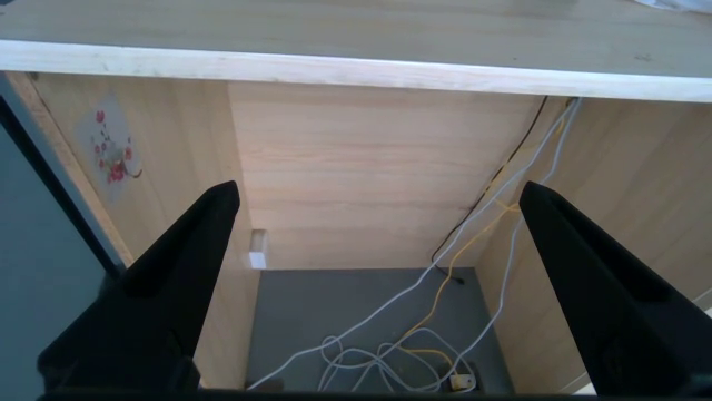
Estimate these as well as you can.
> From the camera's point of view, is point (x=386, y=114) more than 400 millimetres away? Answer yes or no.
yes
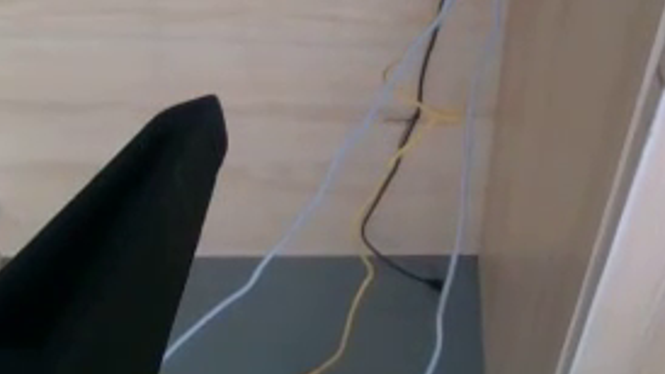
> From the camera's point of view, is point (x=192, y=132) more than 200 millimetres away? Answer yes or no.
no
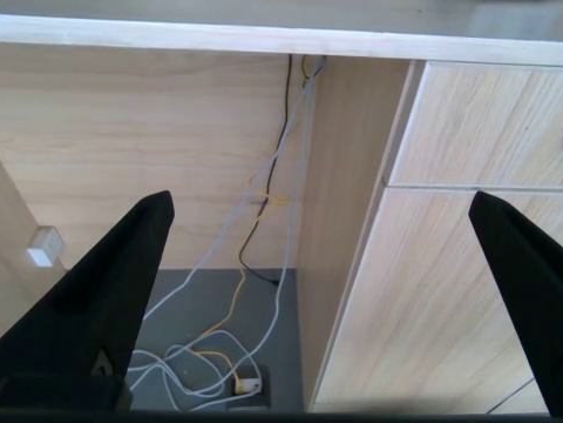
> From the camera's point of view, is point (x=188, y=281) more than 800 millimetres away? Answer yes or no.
yes
